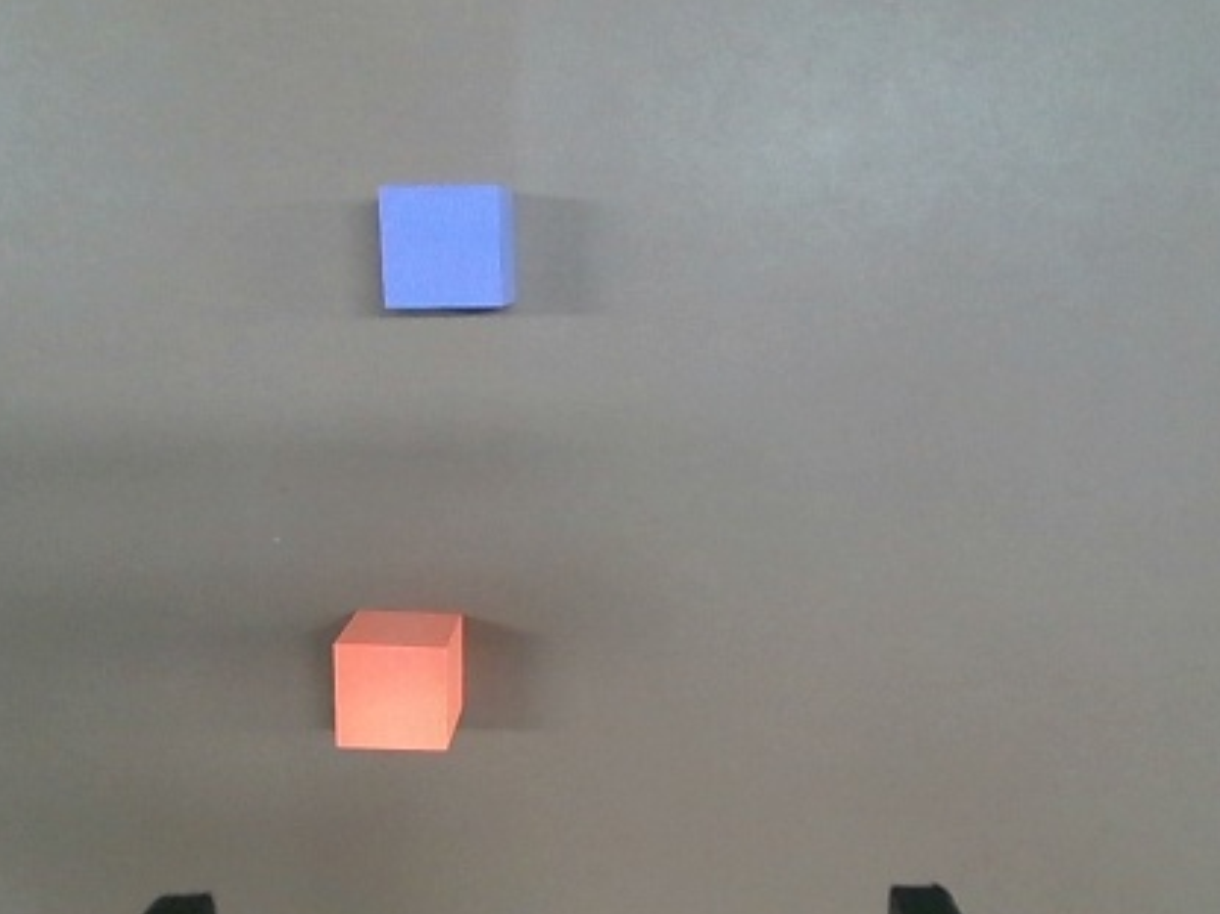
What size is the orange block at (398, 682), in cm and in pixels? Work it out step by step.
Real size ~ 7.7 cm
Endpoints: (398, 612), (398, 747)
Size in pixels = 747 - 612 = 135 px
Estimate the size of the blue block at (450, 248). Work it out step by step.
Real size ~ 6.4 cm
Endpoints: (383, 248), (512, 248)
Size in pixels = 512 - 383 = 129 px
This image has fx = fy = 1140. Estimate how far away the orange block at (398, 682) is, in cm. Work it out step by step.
Depth = focal length * real size / size in pixels = 1140 * 7.7 / 135 = 65.0 cm
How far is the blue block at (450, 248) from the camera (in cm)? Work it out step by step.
Depth = focal length * real size / size in pixels = 1140 * 6.4 / 129 = 56.6 cm
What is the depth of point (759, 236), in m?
0.619
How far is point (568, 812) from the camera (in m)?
0.694
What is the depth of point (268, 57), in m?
0.603
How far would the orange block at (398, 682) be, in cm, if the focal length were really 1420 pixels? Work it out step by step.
Depth = focal length * real size / size in pixels = 1420 * 7.7 / 135 = 81.0 cm
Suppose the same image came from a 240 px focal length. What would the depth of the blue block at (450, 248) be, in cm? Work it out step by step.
Depth = focal length * real size / size in pixels = 240 * 6.4 / 129 = 11.9 cm
